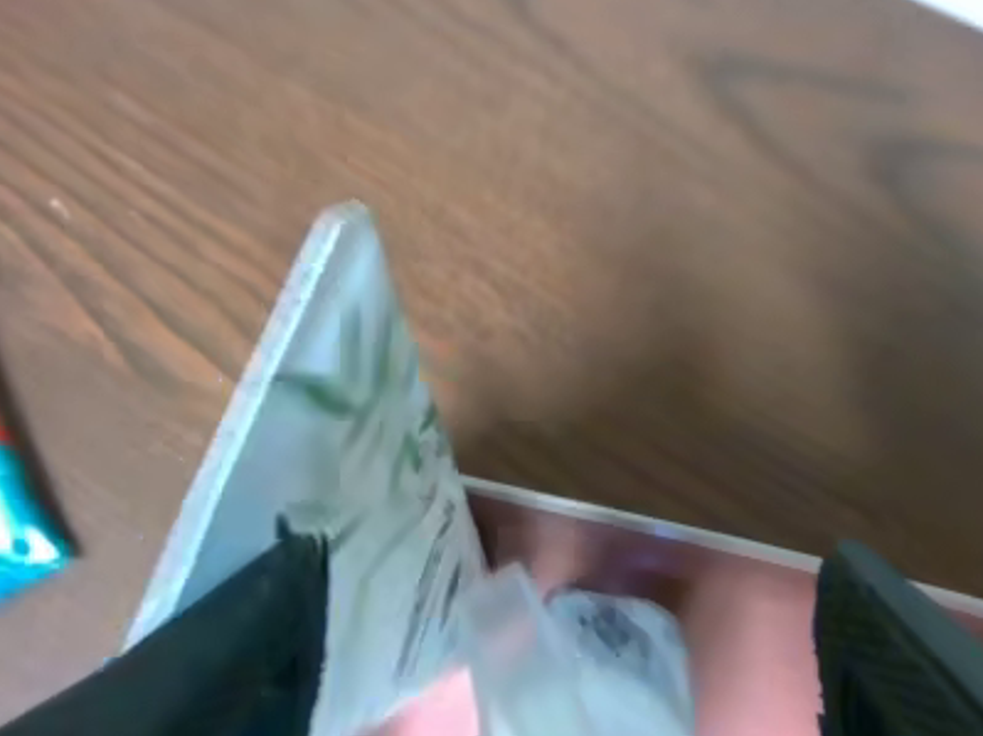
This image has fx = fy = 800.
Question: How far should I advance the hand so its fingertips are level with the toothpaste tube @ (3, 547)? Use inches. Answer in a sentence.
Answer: The approach-axis offset between the TCP and the toothpaste tube @ (3, 547) is 5.2 in.

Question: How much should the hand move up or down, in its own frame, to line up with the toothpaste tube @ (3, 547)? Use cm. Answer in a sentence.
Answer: The up/down offset of the toothpaste tube @ (3, 547) from the tool axis, in the gripper frame, is 10.9 cm down.

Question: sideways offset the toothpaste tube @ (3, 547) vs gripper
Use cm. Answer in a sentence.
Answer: In the left-right direction, the toothpaste tube @ (3, 547) is displaced from the claw by 18.7 cm to the left.

